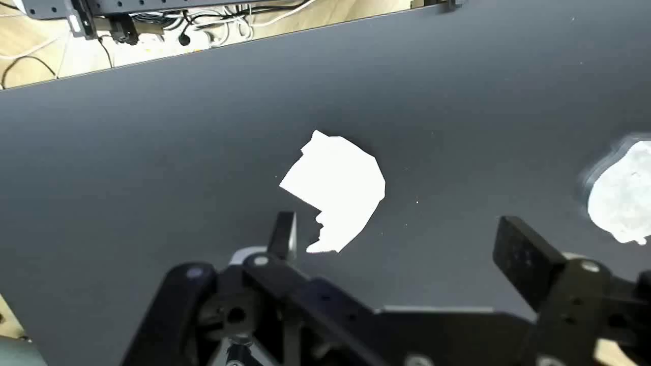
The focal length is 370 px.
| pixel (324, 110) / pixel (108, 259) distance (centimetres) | 48.3 |
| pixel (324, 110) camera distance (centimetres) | 58.5 |
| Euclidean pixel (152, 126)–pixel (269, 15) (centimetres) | 83.1 |
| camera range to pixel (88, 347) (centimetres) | 77.2 |
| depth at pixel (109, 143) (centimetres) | 59.8 |
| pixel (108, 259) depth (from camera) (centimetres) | 68.6 |
